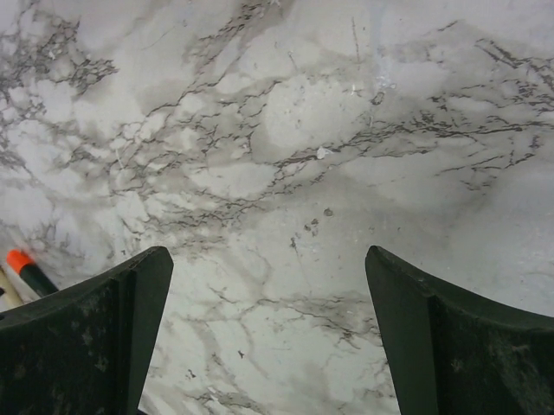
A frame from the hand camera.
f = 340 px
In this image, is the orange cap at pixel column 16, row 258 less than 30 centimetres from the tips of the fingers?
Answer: no
